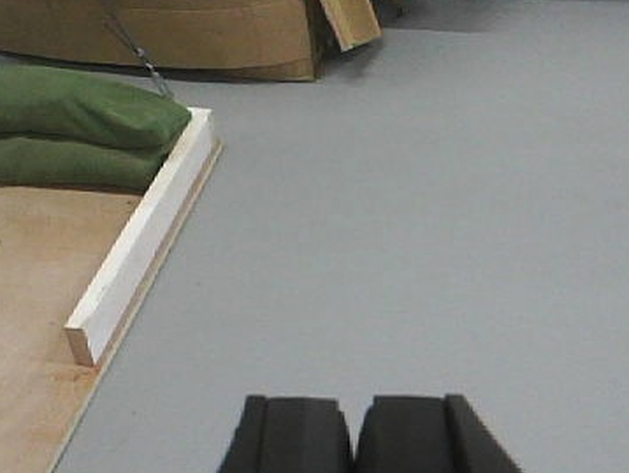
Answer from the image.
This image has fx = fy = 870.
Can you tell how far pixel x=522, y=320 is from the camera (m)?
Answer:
about 1.405 m
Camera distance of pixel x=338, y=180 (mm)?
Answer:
about 1751 mm
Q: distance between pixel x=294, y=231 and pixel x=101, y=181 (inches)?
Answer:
about 15.6 in
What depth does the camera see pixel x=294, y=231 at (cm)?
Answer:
about 162.9 cm
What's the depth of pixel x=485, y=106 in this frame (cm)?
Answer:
about 195.2 cm
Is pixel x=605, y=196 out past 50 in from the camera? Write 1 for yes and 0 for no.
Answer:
1
